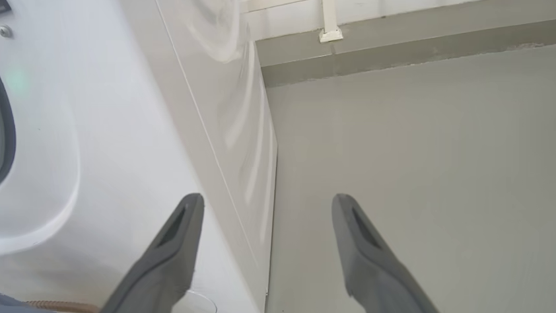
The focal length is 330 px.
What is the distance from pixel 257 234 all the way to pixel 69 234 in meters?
0.225

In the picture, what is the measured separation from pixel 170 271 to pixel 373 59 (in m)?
0.902

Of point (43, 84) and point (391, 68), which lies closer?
point (43, 84)

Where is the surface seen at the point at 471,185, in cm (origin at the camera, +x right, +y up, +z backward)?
(32.3, -4.8, -56.0)

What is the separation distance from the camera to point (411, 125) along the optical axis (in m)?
0.708

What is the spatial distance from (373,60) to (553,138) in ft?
1.424

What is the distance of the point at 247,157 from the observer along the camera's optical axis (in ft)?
1.414

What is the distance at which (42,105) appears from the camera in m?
0.237

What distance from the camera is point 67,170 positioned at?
0.276 metres

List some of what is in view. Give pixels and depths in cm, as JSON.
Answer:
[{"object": "machine", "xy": [133, 78], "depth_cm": 20.2}, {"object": "grey kerb", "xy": [462, 32], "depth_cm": 83.7}]

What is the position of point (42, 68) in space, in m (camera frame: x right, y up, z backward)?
(-0.168, 0.063, -0.215)

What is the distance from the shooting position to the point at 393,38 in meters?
0.880

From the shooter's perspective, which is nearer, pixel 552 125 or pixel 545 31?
pixel 552 125

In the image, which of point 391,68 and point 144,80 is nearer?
point 144,80

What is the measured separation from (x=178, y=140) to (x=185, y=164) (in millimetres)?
23

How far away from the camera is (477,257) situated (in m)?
0.464

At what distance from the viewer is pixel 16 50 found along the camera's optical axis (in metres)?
0.209

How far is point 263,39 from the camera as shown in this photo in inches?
39.78
